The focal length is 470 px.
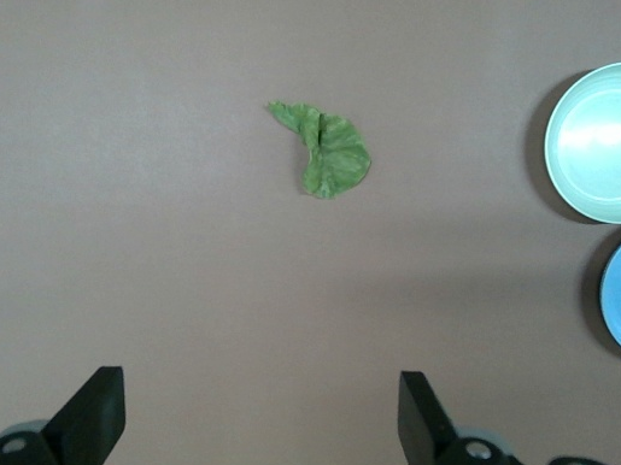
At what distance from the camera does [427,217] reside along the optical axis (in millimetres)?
611

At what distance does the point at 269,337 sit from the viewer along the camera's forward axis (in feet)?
2.049

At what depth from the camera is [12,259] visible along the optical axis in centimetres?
60.4

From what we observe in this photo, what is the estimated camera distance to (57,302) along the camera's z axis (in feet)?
2.010

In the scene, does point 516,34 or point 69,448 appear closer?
point 69,448

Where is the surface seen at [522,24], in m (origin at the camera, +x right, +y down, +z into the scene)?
(0.266, -0.261, 0.584)

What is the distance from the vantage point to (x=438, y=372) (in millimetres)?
635

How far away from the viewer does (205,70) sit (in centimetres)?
58.2

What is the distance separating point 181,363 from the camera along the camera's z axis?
0.626 metres

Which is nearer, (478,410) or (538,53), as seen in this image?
(538,53)

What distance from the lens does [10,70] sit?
1.887 feet

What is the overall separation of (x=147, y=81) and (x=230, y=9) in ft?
0.458

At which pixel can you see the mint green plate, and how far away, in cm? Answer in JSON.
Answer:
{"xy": [611, 140], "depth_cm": 59.1}

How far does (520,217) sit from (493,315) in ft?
0.435

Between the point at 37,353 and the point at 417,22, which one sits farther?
the point at 37,353

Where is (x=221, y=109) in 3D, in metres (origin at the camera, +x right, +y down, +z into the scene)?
(-0.114, -0.158, 0.588)

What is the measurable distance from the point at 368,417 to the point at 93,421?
1.858 feet

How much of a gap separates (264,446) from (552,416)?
39.1 cm
